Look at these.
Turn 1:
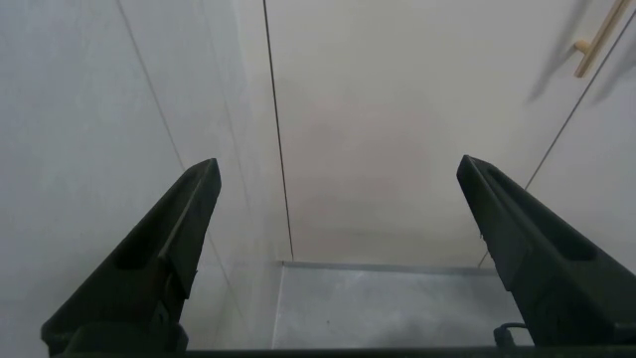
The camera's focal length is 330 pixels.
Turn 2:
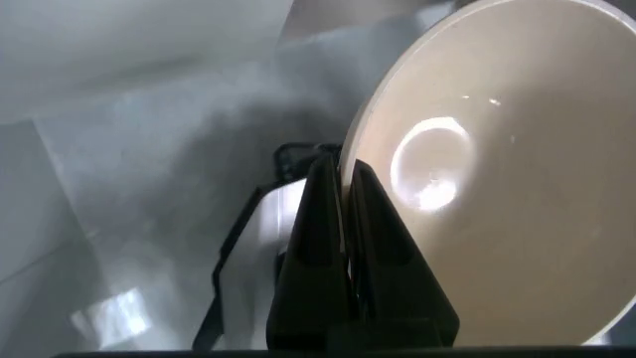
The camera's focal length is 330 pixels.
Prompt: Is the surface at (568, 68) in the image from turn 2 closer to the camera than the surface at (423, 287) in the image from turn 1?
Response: Yes

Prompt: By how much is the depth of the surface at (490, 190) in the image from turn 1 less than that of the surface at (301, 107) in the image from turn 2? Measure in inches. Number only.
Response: 21.4

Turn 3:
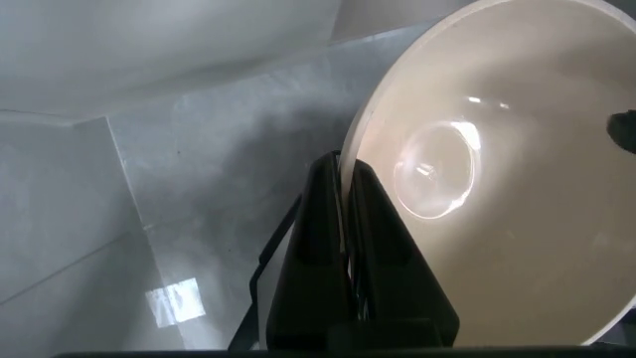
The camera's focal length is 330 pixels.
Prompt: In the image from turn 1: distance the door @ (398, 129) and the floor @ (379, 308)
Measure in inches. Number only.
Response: 16.2

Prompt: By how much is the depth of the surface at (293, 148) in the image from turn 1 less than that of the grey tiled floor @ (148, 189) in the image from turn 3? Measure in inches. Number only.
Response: 4.7

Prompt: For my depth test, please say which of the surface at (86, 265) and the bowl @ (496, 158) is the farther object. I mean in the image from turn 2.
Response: surface at (86, 265)

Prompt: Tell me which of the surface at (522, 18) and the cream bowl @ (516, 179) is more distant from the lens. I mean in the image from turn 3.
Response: cream bowl @ (516, 179)

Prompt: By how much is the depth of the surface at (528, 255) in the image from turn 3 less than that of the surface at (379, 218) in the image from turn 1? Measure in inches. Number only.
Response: 17.0

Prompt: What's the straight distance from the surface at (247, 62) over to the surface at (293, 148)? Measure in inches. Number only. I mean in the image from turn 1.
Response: 5.6

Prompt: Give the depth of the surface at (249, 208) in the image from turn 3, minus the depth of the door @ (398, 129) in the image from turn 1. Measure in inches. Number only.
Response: 7.3

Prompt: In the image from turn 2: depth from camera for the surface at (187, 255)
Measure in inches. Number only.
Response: 25.9

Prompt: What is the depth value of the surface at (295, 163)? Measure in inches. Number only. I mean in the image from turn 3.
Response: 25.1

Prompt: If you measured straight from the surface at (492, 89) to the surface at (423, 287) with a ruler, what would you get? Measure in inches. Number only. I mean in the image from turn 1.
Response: 18.4

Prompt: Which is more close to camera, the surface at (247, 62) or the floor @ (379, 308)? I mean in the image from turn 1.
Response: surface at (247, 62)

